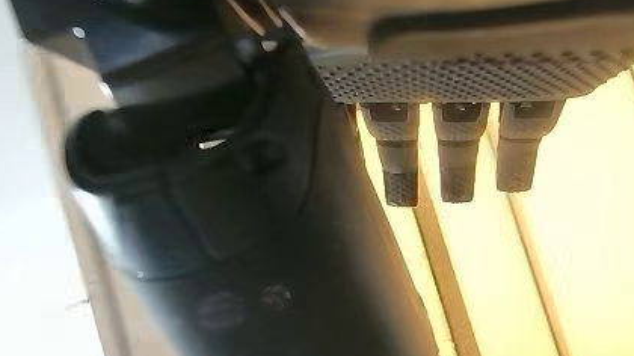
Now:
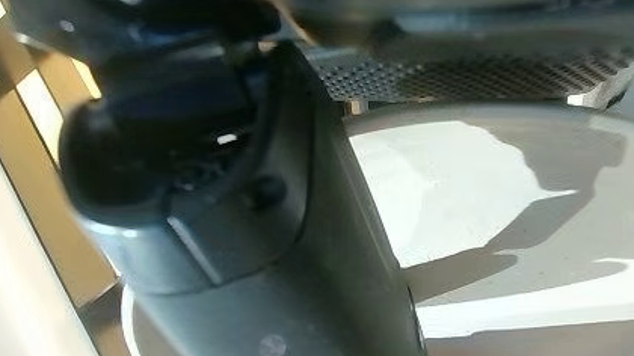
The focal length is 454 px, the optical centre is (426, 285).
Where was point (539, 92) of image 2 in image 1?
on the gripper
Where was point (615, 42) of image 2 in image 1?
on the gripper
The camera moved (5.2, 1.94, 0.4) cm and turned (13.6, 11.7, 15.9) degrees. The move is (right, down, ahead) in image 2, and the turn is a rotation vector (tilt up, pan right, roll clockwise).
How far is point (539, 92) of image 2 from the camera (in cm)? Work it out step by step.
In image 1: it moves with the camera, so can't triangulate
Depth ~ 8.3 cm
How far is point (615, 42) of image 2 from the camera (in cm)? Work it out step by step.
In image 1: it moves with the camera, so can't triangulate
Depth ~ 6.0 cm
